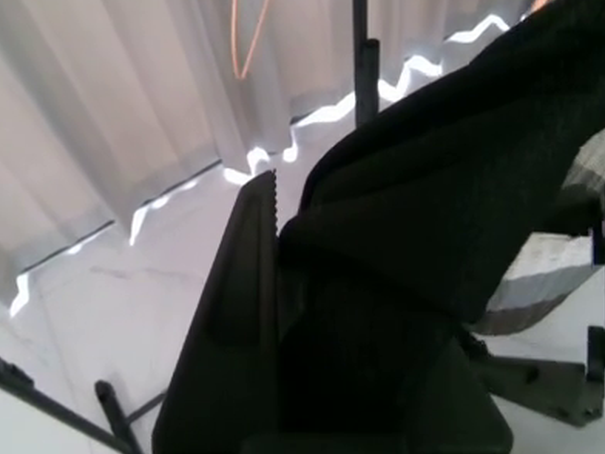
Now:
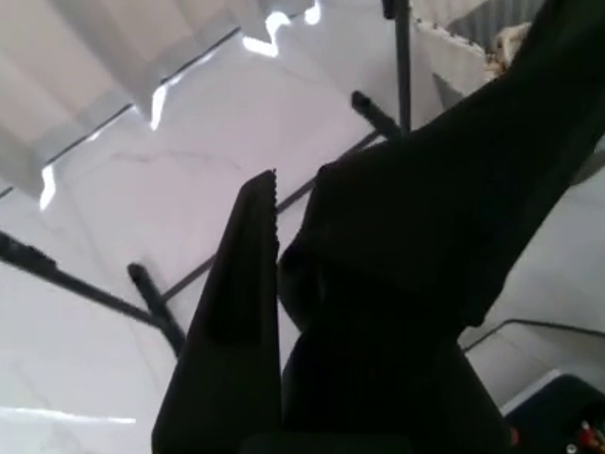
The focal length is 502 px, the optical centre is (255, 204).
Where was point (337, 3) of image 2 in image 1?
[312, 145]
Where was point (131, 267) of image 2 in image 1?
[99, 385]
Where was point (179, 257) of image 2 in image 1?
[147, 378]
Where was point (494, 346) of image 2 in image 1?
out of view
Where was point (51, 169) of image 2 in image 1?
[27, 276]
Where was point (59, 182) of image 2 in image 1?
[33, 291]
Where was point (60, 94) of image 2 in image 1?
[49, 207]
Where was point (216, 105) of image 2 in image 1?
[196, 228]
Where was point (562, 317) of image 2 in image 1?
out of view
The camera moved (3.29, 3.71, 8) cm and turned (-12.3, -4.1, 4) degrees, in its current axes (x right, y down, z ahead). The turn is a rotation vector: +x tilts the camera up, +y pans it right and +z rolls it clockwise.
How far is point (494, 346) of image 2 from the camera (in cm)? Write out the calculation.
Match in image 1: out of view, so can't triangulate
Estimated depth ≈ 75.9 cm
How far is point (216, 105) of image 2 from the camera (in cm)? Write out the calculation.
Match in image 1: (196, 228)
Lens distortion: small
With the camera's turn undone = (196, 228) rotated by (12.3, 4.1, -4) degrees = (230, 123)
Disparity in y = 123 - 105 = 18 px
Pixels from centre = 123 - 204 = -81 px
Depth = (focal length * move down - pixels from centre * move ahead) / disparity = (502 * 3.71 - (-81) * 8) / 18 = (1862.42 - (-648)) / 18 = 2510.42 / 18 = 139.5 cm
